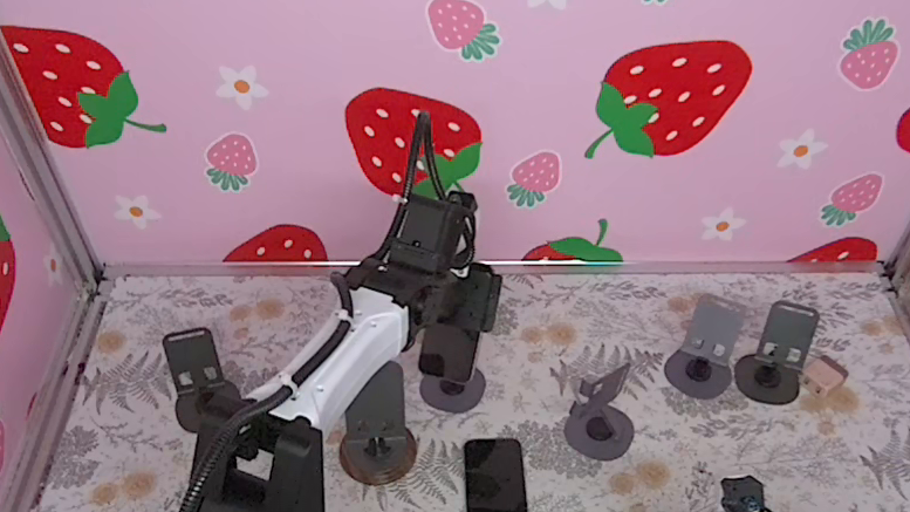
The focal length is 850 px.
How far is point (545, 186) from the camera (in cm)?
117.3
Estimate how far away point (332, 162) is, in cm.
113.3
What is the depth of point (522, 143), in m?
1.12
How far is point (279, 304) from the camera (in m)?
1.20
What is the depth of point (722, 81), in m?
1.05
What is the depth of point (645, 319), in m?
1.18
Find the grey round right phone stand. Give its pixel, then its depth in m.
(700, 366), 1.104 m
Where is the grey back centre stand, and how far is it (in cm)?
(464, 393), 110.6 cm
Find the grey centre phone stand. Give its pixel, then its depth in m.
(595, 425), 1.043 m
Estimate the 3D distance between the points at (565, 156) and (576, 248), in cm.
15.9
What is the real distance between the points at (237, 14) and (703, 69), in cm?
55.9
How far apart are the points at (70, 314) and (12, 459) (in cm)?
25.4
